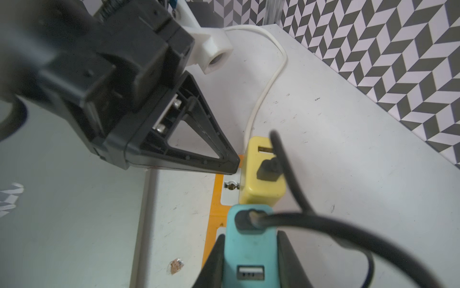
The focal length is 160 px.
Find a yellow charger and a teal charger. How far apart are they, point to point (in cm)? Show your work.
Yellow charger: at (262, 183), depth ≈ 9.8 cm
Teal charger: at (250, 248), depth ≈ 7.4 cm
Difference in the image plane ≈ 2.5 cm
Depth difference = 9.8 - 7.4 = 2.4 cm
Total distance = √(difference in the image plane² + depth difference²) = √(2.5² + 2.4²) = 3.5 cm
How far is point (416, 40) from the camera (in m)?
0.26
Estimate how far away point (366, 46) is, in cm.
31.0
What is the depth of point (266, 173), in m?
0.09
